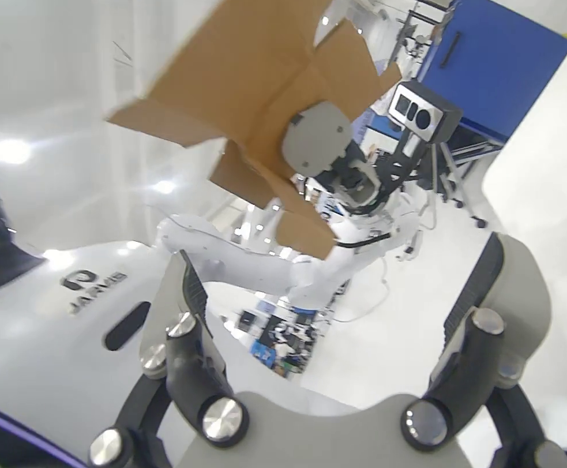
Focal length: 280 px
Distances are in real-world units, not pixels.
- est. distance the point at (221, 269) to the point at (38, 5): 15.3 feet
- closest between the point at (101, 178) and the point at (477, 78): The point at (477, 78)
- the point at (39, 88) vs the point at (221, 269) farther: The point at (39, 88)
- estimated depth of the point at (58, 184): 13.3 feet
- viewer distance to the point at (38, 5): 10.5 feet
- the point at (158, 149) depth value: 16.1 feet
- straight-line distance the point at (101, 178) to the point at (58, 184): 1.8 feet
